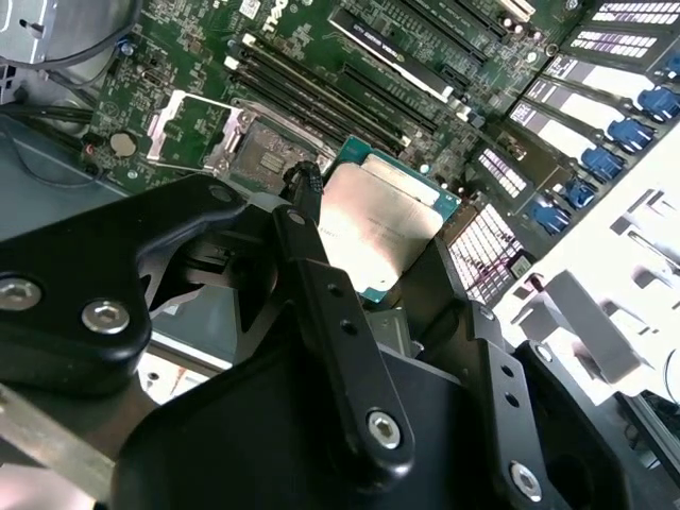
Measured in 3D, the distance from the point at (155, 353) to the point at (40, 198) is 0.152 meters.
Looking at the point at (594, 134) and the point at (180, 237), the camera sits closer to the point at (180, 237).
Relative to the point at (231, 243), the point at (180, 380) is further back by 0.397 meters.
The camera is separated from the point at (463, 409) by 0.087 meters.
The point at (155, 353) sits 0.270 meters from the camera.
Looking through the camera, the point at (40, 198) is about 0.309 meters away.
